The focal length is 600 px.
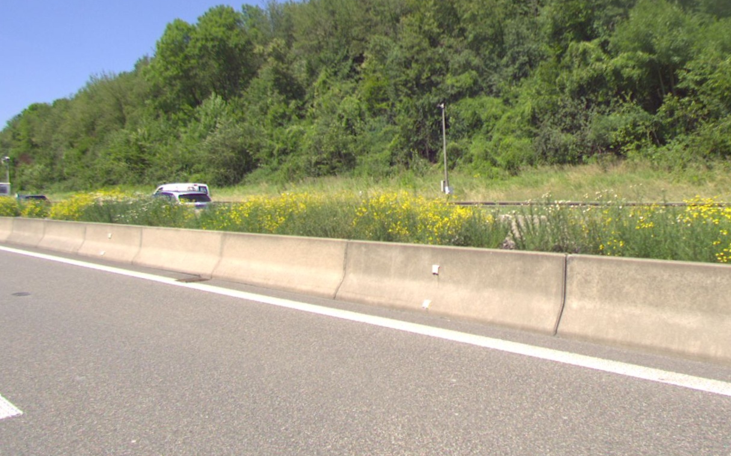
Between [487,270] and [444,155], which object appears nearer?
[487,270]

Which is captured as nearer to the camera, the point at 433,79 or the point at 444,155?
the point at 444,155

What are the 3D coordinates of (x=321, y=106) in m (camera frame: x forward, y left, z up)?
(54.78, 3.92, 10.77)

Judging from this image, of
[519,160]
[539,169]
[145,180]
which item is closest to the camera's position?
[539,169]

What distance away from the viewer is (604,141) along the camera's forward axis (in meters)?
32.0

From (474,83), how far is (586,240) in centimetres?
3943

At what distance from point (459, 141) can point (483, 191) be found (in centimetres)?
1022

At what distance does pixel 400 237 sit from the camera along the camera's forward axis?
28.4 ft

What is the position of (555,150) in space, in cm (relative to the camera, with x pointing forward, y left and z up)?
(3408, -1115, 440)

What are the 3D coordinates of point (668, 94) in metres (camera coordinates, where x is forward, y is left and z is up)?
(33.52, -17.99, 7.68)

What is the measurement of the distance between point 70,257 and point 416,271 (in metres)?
11.8

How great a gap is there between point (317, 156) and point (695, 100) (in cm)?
3130

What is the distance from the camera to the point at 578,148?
34.1 metres

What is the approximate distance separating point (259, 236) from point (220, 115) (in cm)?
6426

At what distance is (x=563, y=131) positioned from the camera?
35111 mm

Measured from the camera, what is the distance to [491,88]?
46478 mm

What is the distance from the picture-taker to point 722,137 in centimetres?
2609

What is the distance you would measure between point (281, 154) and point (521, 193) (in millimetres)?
34629

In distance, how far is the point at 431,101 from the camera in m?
44.2

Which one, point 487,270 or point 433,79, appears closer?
point 487,270

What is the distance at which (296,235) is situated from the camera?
10.1 meters

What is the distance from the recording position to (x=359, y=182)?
1777 inches

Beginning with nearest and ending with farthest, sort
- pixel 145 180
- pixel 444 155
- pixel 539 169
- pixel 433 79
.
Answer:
pixel 539 169 < pixel 444 155 < pixel 433 79 < pixel 145 180
